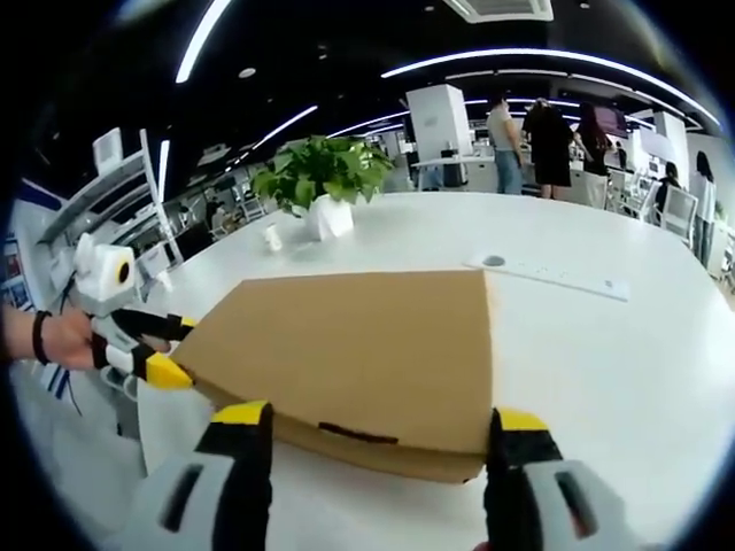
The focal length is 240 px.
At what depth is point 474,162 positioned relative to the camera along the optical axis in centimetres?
254.3

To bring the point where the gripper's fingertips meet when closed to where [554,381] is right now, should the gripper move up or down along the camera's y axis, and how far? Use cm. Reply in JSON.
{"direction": "down", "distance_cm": 2.8}

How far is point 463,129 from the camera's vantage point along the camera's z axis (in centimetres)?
429.9

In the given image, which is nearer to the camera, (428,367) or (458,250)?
(428,367)

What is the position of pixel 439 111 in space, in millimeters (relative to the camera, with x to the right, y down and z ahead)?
(1364, -4041, 4068)

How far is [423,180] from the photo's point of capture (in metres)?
3.912

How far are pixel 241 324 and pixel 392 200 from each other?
911mm

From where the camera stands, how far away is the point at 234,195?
5.005 metres

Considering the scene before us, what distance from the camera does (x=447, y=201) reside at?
797mm

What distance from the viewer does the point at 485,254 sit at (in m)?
0.410

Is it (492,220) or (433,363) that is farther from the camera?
(492,220)

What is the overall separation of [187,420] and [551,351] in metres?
0.444

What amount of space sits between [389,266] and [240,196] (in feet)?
20.556

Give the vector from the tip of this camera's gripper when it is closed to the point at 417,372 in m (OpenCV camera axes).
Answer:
(0.009, -0.016, -0.011)

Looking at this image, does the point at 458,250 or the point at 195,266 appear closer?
the point at 458,250

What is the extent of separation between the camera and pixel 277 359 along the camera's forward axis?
5.75 inches

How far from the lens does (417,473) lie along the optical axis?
10.0 cm

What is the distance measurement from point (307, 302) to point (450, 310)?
115mm

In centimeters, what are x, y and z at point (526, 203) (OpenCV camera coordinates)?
(49.5, -30.4, 65.0)

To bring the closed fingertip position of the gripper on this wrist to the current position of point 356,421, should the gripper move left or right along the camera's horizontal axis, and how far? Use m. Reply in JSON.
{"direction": "left", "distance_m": 0.021}

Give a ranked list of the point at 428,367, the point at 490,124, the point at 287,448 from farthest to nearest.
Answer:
the point at 490,124 → the point at 287,448 → the point at 428,367

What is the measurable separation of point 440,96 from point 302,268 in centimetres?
563.3

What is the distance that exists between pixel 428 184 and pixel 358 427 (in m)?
4.493

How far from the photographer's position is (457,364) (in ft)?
0.376

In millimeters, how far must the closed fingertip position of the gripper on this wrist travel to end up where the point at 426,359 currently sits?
26

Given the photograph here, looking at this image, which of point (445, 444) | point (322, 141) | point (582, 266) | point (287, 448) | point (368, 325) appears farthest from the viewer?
point (322, 141)

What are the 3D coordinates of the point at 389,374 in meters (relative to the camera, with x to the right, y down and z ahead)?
(0.006, 0.041, 0.119)
